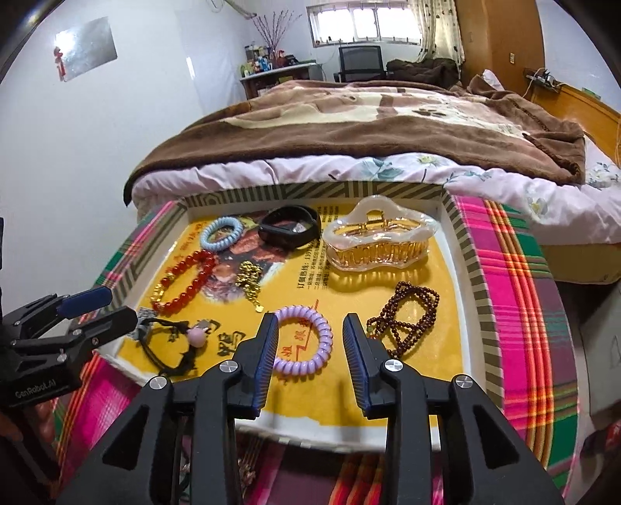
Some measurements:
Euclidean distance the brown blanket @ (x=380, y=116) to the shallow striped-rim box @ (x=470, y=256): 687 mm
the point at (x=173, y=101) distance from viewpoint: 1203 mm
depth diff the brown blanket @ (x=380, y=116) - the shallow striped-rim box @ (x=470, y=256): 496 mm
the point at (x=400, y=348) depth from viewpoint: 137 mm
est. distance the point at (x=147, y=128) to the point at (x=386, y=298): 1648 mm
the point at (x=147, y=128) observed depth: 1075 mm
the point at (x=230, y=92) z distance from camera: 1738 mm
